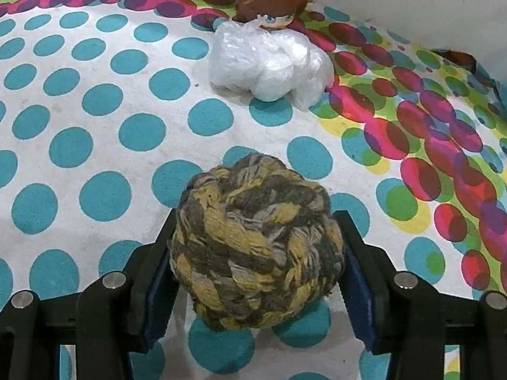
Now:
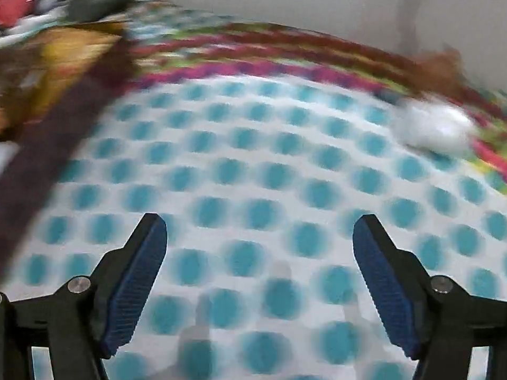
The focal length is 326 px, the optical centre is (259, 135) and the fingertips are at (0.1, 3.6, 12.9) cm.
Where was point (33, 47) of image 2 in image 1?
out of view
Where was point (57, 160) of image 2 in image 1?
out of view
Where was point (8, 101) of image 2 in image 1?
out of view
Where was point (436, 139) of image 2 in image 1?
[256, 76]
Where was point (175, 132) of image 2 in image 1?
out of view
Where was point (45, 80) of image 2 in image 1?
out of view
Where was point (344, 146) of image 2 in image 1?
[130, 86]
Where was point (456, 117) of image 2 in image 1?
[294, 48]
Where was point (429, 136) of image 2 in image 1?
[245, 71]
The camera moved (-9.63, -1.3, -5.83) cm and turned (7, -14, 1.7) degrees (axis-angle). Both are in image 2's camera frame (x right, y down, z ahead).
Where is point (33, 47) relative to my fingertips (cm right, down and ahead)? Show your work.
Same point in image 1: out of view, so can't triangulate
Depth by eye ≈ 23.9 cm
Right of the camera ≈ -20.8 cm
Down from the camera ≈ -8.0 cm
Offset = (right, down, depth) - fingertips = (-20.8, -8.0, 23.9) - (0.1, 3.6, 12.9) = (-20.9, -11.6, 11.0) cm
If I closed now, would that point be between the fingertips? no
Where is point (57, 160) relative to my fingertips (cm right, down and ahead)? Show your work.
Same point in image 1: out of view, so can't triangulate
Depth by eye ≈ 23.0 cm
Right of the camera ≈ -16.5 cm
Down from the camera ≈ 2.1 cm
Offset = (right, down, depth) - fingertips = (-16.5, 2.1, 23.0) - (0.1, 3.6, 12.9) = (-16.6, -1.5, 10.1) cm
If I closed now, would that point be between the fingertips? no
